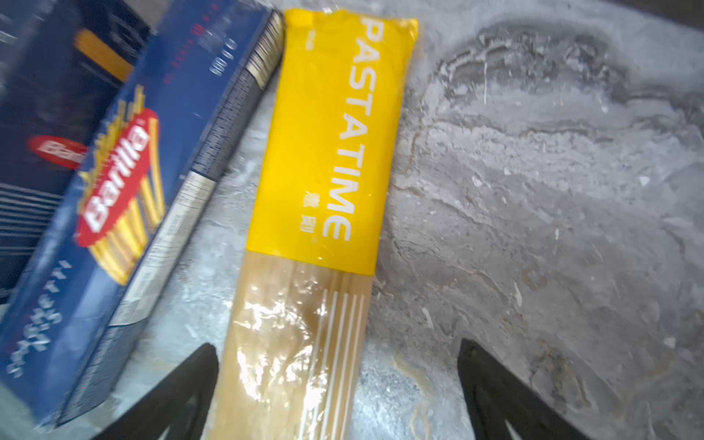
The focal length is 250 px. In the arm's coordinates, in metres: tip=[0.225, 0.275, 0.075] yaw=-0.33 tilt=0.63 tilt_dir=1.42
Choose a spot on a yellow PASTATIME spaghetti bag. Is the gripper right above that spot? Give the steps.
Yellow PASTATIME spaghetti bag: at (292, 355)
Spot straight below the gripper: (349, 326)
Offset right in the image: about -0.032 m
Offset up in the image: about -0.016 m
Image right, in the arm's axes = (cos(yaw), sin(yaw)) = (cos(-0.33), sin(-0.33)) = (0.946, -0.324)
Image up, in the arm's axes = (-sin(yaw), cos(yaw)) = (0.324, 0.946)
Move = offset right * image right + offset up * image up = -0.032 * (0.946, -0.324) + (-0.016) * (0.324, 0.946) = (-0.035, -0.005) m
Goal = tip + move = (0.225, 0.275) + (-0.035, -0.005) = (0.190, 0.270) m
Length of the move = sqrt((-0.035)^2 + (-0.005)^2) = 0.035 m
Lined up (within 0.02 m)? 0.035 >= 0.02, so no
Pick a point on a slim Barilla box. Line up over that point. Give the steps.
Slim Barilla box: at (91, 283)
Spot straight below the gripper: (349, 326)
Offset right in the image: about -0.145 m
Offset up in the image: about 0.020 m
Image right, in the arm's axes = (cos(yaw), sin(yaw)) = (cos(-0.33), sin(-0.33)) = (0.946, -0.324)
Image up, in the arm's axes = (-sin(yaw), cos(yaw)) = (0.324, 0.946)
Move = offset right * image right + offset up * image up = -0.145 * (0.946, -0.324) + 0.020 * (0.324, 0.946) = (-0.131, 0.066) m
Goal = tip + move = (0.225, 0.275) + (-0.131, 0.066) = (0.094, 0.341) m
Length of the move = sqrt((-0.131)^2 + 0.066^2) = 0.147 m
Lined up already (within 0.02 m)? 0.147 >= 0.02, so no
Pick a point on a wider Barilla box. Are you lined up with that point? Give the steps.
Wider Barilla box: at (72, 44)
Spot straight below the gripper: (349, 326)
Offset right in the image: about -0.154 m
Offset up in the image: about 0.144 m
Image right, in the arm's axes = (cos(yaw), sin(yaw)) = (cos(-0.33), sin(-0.33)) = (0.946, -0.324)
Image up, in the arm's axes = (-sin(yaw), cos(yaw)) = (0.324, 0.946)
Move = offset right * image right + offset up * image up = -0.154 * (0.946, -0.324) + 0.144 * (0.324, 0.946) = (-0.099, 0.186) m
Goal = tip + move = (0.225, 0.275) + (-0.099, 0.186) = (0.126, 0.461) m
Length of the move = sqrt((-0.099)^2 + 0.186^2) = 0.211 m
Lined up (within 0.02 m)? 0.211 >= 0.02, so no
